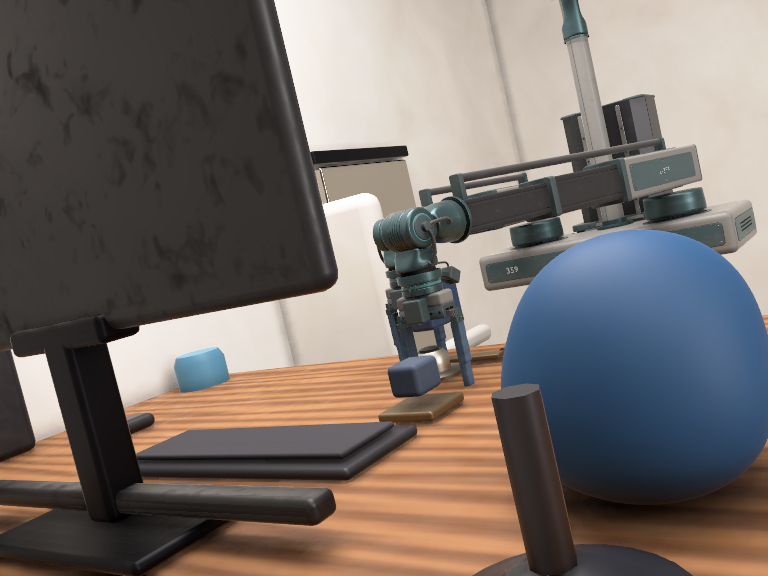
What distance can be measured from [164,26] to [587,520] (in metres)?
0.526

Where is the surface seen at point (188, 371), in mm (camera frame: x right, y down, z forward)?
(-449, 192, 1686)

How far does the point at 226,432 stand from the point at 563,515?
72.5 centimetres

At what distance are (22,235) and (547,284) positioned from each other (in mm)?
564

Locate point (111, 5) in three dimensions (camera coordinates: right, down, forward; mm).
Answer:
(-238, -247, 642)

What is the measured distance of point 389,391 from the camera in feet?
3.958

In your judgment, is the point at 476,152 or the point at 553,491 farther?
the point at 476,152

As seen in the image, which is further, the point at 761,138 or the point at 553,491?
the point at 761,138

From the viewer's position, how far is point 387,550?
605 millimetres

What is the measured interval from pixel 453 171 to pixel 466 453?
235.9 centimetres

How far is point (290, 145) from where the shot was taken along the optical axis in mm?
564

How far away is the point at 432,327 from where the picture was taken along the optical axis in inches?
49.31

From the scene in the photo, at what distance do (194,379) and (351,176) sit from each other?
0.973 metres

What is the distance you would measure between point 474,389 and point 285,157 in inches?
24.19

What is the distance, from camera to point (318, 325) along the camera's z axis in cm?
205.8

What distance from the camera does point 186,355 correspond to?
1.730 m

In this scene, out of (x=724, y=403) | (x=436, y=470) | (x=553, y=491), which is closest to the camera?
(x=553, y=491)

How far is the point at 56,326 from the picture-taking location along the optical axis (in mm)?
774

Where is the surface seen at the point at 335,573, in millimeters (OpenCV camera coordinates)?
(-39, 227, 585)

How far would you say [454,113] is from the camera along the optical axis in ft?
10.290

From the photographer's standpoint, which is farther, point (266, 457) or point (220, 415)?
point (220, 415)

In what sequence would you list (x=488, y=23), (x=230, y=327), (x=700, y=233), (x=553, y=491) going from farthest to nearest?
(x=488, y=23), (x=230, y=327), (x=700, y=233), (x=553, y=491)

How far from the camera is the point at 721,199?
3.126m
